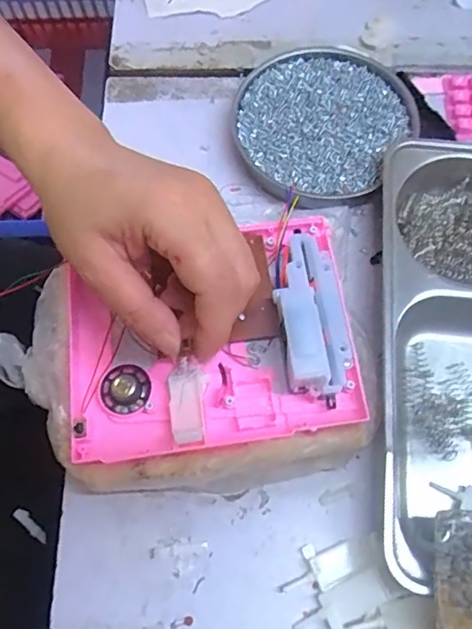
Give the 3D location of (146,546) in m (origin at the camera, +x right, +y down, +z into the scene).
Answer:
(-0.051, 0.133, 0.312)

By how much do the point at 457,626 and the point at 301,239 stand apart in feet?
0.70

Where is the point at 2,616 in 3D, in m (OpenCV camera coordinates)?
(-0.155, 0.200, 0.365)

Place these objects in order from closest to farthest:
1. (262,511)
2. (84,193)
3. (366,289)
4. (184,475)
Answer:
(84,193)
(184,475)
(262,511)
(366,289)

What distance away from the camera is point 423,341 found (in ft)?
1.13

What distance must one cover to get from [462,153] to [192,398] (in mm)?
253

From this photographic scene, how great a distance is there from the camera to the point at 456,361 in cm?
34.3

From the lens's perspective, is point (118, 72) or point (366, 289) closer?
point (366, 289)

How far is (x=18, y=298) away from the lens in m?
0.42

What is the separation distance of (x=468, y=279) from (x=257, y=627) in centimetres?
24.6

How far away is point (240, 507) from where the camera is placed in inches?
12.53

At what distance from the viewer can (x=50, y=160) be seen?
263 mm

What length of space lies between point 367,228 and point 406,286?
3.12 inches

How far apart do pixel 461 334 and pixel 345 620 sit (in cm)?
18.4

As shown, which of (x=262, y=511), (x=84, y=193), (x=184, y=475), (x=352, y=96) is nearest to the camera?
(x=84, y=193)

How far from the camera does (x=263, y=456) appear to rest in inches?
11.50

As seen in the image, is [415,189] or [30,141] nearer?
[30,141]

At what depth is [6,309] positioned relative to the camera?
1.378ft

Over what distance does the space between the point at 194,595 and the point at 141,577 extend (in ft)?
0.10

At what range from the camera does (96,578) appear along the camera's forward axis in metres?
0.31

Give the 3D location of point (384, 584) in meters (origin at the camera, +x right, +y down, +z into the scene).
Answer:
(0.080, 0.145, 0.288)

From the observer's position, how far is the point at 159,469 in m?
0.29

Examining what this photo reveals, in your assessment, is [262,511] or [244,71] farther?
[244,71]
